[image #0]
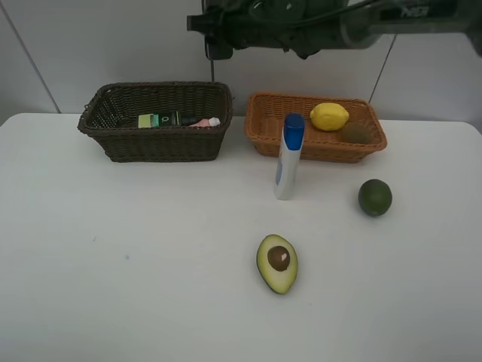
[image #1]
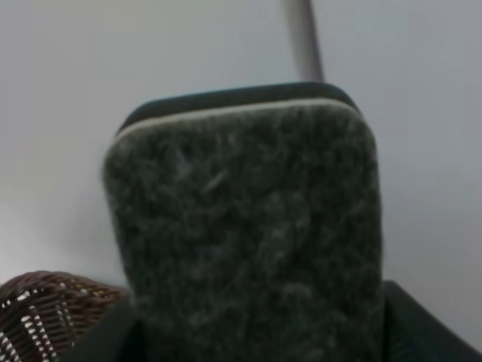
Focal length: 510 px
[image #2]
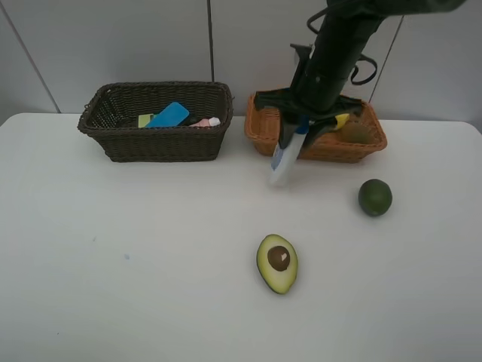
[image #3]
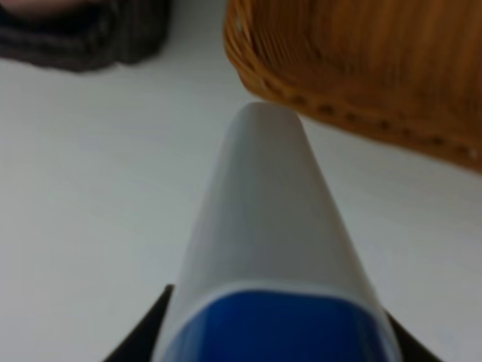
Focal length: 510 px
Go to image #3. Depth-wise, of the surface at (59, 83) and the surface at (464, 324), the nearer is the surface at (464, 324).
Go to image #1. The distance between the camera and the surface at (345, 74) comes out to 257 millimetres.
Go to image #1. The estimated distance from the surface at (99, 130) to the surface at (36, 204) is 121 millimetres.
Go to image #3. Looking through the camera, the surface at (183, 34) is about 335 millimetres away.
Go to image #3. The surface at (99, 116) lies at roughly 351 millimetres from the camera.
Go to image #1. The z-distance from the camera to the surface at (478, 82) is 233 millimetres.
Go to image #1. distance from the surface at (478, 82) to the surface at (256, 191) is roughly 180 millimetres
